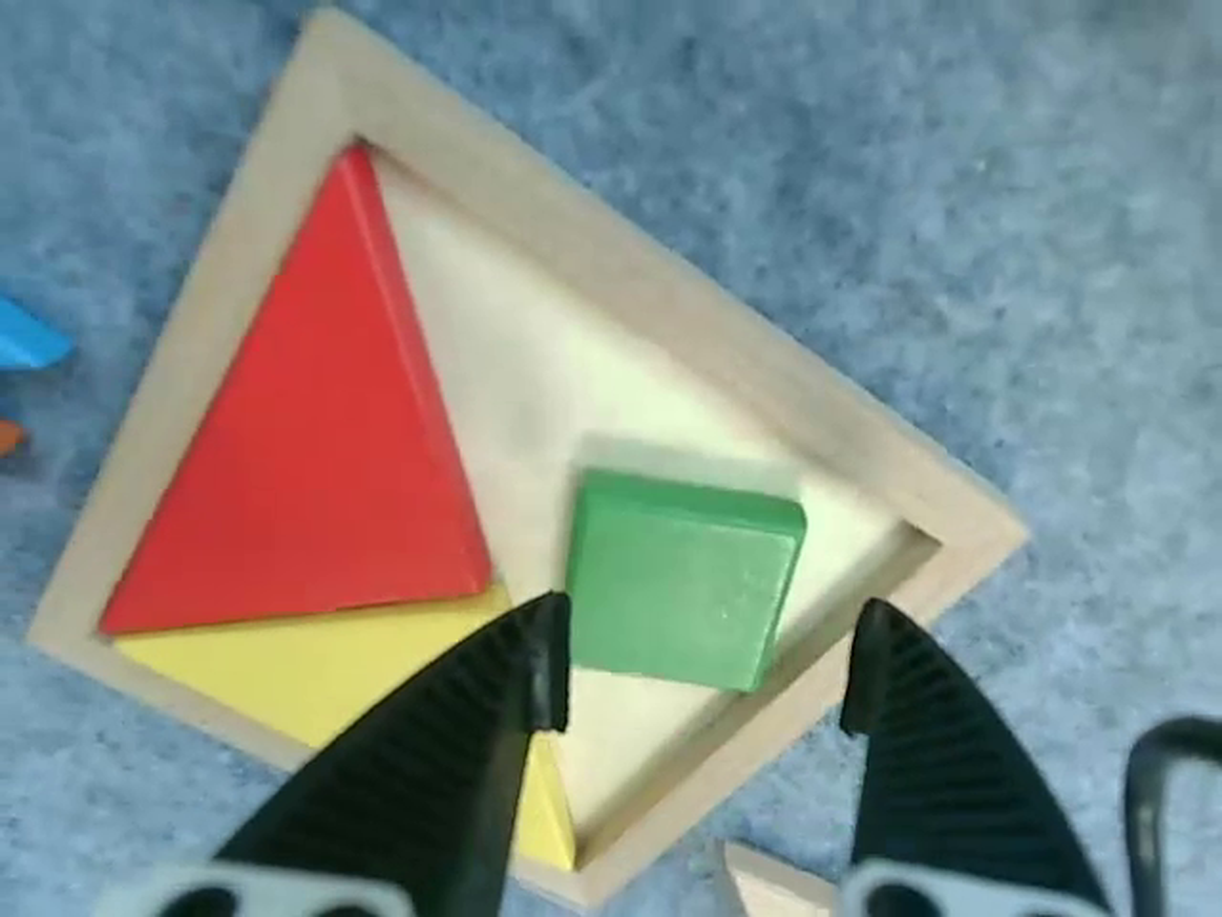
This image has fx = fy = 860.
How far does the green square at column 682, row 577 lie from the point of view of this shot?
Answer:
135 mm or so.
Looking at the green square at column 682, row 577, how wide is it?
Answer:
Around 35 mm, I'd say.
